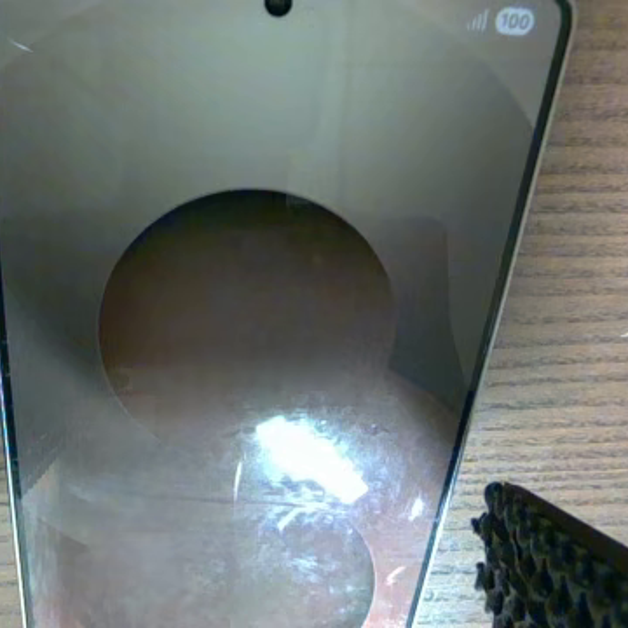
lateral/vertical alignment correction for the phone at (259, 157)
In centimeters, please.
0.5 cm right / 5.6 cm up
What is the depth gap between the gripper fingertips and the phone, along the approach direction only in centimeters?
1.6 cm
